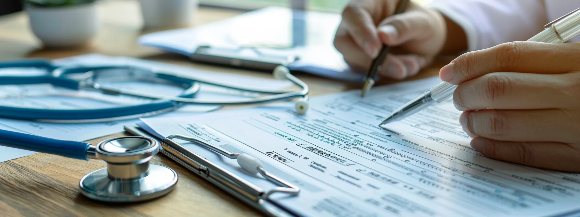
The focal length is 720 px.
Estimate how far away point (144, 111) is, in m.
0.484
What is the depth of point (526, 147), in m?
0.407
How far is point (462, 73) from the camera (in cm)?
41.9
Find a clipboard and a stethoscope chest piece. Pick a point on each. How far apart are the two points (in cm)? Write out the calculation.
Clipboard: at (262, 43), depth ≈ 69.3 cm
Stethoscope chest piece: at (128, 172), depth ≈ 37.9 cm
Offset in the image plane ≈ 11.3 cm
Depth offset = 69.3 - 37.9 = 31.4 cm
Total distance = sqrt(offset in the image plane^2 + depth offset^2) = sqrt(11.3^2 + 31.4^2) = 33.4 cm
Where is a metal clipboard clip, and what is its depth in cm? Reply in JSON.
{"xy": [240, 57], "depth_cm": 63.6}
